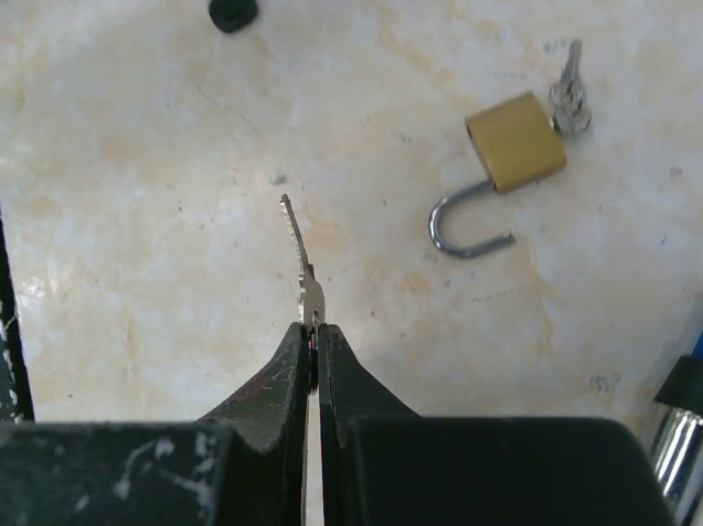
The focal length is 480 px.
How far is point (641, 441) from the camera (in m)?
0.179
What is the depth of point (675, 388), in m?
0.172
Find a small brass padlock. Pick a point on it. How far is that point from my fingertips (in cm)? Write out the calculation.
Where the fingertips would meet: at (319, 334), depth: about 14.9 cm
Small brass padlock: at (512, 129), depth: about 20.5 cm
Forward = object depth - fingertip depth = 20.5 - 14.9 = 5.6 cm
Right of the fingertips: about 8.2 cm
Down from the fingertips: about -8.0 cm
Total distance = sqrt(forward^2 + right^2 + down^2) = sqrt(5.6^2 + 8.2^2 + (-8.0)^2) = 12.8 cm
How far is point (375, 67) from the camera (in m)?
0.241
